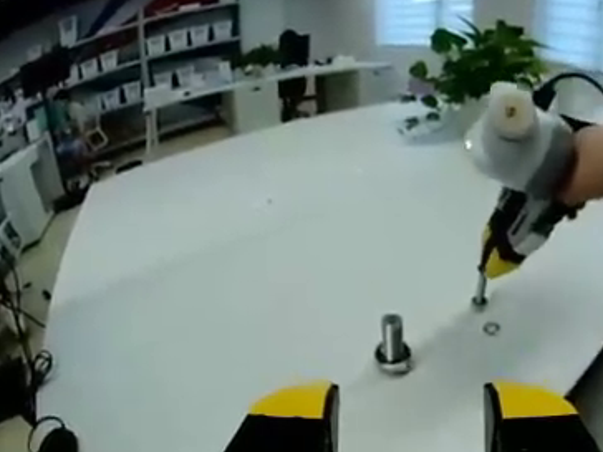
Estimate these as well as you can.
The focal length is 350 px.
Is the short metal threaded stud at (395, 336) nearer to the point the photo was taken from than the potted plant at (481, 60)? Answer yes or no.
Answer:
Yes.
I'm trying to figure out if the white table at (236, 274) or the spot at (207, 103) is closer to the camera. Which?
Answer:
white table at (236, 274)
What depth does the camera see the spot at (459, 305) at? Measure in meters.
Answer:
0.379
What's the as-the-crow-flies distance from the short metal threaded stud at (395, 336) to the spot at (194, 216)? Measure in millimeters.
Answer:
520
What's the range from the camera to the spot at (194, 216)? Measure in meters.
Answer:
0.704
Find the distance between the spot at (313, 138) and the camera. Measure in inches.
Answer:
41.5
